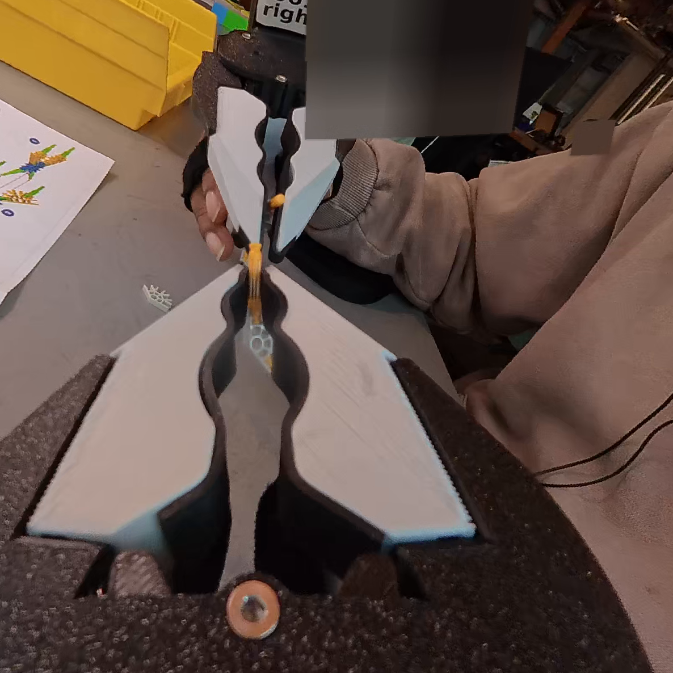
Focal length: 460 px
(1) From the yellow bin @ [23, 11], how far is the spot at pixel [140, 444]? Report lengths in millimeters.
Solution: about 472mm
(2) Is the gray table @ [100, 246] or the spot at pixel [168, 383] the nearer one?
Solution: the spot at pixel [168, 383]
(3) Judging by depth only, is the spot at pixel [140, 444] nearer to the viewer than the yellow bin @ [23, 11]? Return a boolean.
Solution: true
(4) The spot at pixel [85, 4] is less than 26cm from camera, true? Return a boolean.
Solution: false
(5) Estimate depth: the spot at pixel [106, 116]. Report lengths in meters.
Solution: about 0.409m
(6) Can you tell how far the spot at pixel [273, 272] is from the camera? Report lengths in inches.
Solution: about 5.1in
